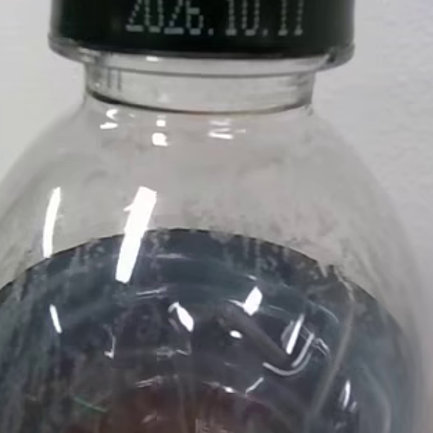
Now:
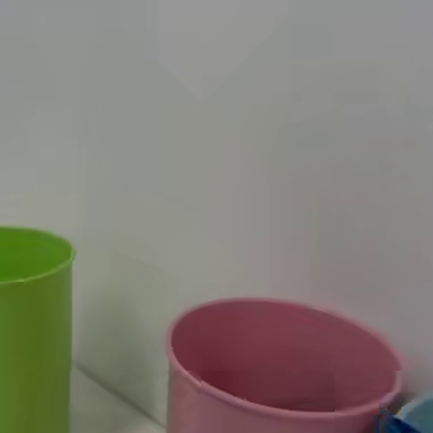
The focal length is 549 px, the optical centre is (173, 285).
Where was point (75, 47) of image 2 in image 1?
out of view
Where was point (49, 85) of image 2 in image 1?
out of view
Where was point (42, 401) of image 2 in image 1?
out of view
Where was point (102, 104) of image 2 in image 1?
out of view
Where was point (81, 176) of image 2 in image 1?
out of view
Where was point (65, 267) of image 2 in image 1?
out of view
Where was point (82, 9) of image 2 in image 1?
out of view
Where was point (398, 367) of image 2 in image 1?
out of view
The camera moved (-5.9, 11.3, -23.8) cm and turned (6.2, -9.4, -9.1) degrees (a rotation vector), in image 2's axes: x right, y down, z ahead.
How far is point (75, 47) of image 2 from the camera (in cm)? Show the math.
Match in image 1: out of view, so can't triangulate
Depth ≈ 60.8 cm
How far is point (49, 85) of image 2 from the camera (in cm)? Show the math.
Match in image 1: out of view, so can't triangulate
Depth ≈ 65.8 cm
